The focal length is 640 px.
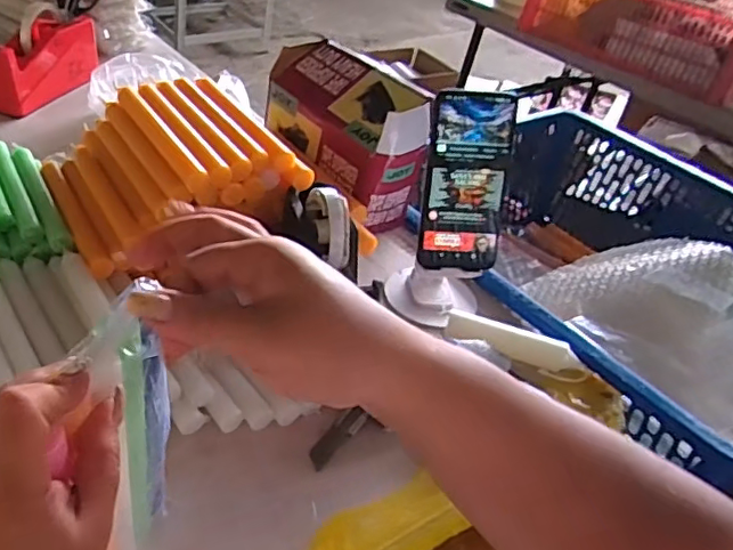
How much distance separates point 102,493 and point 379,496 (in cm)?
27.7

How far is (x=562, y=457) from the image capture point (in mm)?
310

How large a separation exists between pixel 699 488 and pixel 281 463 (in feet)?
0.939

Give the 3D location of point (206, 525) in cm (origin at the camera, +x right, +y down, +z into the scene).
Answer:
(-11.7, 18.3, 44.8)

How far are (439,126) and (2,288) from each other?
0.434 metres

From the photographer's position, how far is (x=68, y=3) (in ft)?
3.153

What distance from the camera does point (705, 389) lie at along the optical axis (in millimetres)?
753

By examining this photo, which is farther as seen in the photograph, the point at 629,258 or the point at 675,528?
the point at 629,258

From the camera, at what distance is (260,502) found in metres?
0.475

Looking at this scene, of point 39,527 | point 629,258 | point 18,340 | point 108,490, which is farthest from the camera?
point 629,258

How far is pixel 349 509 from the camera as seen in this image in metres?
0.470

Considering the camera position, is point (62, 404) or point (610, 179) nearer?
point (62, 404)

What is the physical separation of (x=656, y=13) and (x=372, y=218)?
3.006 feet

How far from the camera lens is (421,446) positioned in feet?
0.980

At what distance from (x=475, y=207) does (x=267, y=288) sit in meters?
0.406

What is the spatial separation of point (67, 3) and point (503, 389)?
981 mm

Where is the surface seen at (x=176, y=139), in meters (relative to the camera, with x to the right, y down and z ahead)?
(-0.186, -0.131, 0.601)

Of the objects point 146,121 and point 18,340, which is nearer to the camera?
point 18,340

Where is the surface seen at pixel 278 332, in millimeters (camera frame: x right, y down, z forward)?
(-35, 23, 251)

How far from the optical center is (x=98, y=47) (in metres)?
1.044

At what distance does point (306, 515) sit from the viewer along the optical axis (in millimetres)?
474

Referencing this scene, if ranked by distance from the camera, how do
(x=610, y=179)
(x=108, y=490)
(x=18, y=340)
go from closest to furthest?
(x=108, y=490) → (x=18, y=340) → (x=610, y=179)

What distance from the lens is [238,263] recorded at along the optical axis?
272 mm
